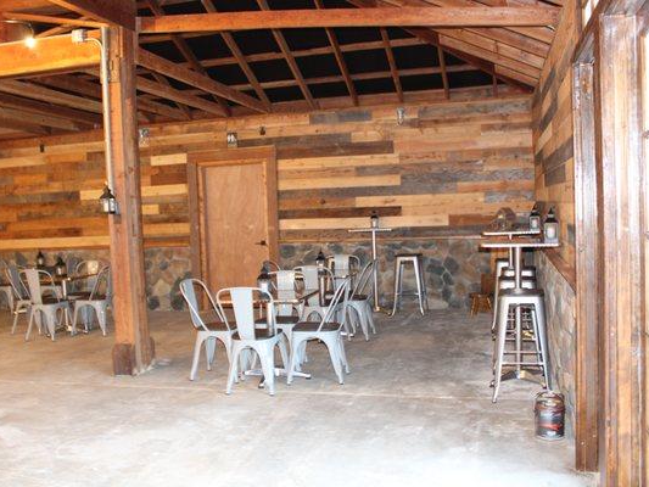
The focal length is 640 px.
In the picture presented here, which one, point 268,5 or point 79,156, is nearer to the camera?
point 268,5

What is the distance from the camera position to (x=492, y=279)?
8.01 m

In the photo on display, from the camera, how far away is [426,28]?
22.1ft

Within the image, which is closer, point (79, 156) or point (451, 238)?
point (451, 238)

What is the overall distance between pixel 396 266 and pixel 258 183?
233cm

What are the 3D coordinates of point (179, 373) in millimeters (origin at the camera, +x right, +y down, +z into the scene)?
(-1269, 1135, 5581)

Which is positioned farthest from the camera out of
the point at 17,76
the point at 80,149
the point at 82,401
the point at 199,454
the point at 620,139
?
the point at 80,149

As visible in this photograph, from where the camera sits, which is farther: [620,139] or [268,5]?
[268,5]

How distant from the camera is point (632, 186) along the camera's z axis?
2471 mm

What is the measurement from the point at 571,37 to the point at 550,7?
3.03 ft

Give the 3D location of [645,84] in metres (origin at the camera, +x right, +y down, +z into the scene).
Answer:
(1.20, -0.59, 2.39)

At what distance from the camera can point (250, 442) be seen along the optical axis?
387cm

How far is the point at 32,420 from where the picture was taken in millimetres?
4432

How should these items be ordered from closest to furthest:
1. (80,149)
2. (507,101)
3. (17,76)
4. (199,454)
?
(199,454), (17,76), (507,101), (80,149)

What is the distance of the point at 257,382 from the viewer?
520 centimetres

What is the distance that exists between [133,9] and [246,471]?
4.22m

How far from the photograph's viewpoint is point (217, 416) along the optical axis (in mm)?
4370

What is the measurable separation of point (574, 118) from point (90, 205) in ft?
26.8

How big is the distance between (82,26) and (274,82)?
2.84 metres

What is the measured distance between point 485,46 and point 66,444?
16.1 ft

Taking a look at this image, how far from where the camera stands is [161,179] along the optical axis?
9422 mm

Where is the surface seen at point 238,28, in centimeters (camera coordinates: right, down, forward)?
(-75, -187, 555)

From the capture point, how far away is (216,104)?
8608mm
